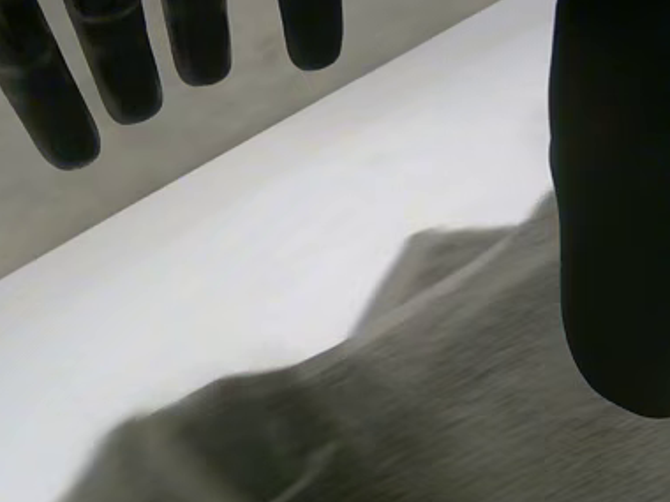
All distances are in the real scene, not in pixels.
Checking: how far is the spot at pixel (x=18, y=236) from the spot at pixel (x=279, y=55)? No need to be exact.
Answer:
approximately 313 mm
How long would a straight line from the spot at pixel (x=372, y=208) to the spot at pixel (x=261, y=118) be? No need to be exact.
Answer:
approximately 297 mm
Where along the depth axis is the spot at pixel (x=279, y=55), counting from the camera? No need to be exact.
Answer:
approximately 719 mm
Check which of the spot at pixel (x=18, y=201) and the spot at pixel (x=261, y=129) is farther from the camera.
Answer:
the spot at pixel (x=261, y=129)
